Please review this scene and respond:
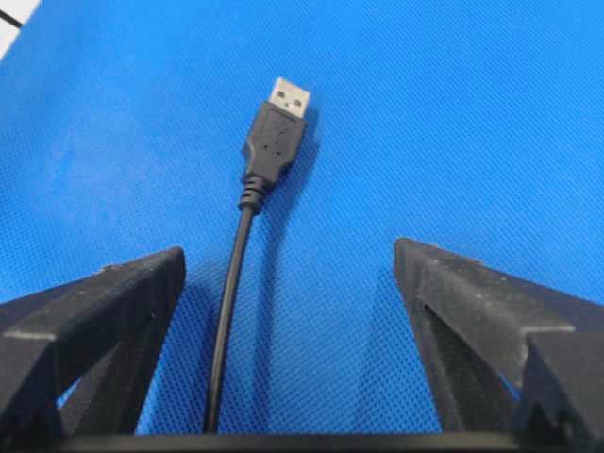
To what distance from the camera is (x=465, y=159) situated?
0.18 m

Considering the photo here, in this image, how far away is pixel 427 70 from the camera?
0.661ft

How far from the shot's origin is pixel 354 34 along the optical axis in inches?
8.33

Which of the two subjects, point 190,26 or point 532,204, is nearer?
point 532,204

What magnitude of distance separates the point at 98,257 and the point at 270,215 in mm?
50

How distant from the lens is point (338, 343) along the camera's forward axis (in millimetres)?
157

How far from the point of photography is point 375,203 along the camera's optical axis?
17.7 centimetres

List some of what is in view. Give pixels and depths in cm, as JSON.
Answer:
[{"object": "plug", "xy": [276, 132], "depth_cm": 17.4}]

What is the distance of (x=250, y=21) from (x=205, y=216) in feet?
0.26

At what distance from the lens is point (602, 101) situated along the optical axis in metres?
0.19

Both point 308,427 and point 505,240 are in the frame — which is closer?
point 308,427

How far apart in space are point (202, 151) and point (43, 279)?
0.196 ft

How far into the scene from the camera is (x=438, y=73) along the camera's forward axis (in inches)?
7.90

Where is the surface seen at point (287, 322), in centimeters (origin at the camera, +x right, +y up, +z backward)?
(-0.3, -2.3, -16.1)

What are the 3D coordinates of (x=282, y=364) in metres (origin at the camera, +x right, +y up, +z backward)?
(-0.004, -0.033, -0.155)

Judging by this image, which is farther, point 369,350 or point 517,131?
point 517,131

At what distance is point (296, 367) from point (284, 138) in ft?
0.21

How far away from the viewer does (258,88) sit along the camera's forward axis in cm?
20.1
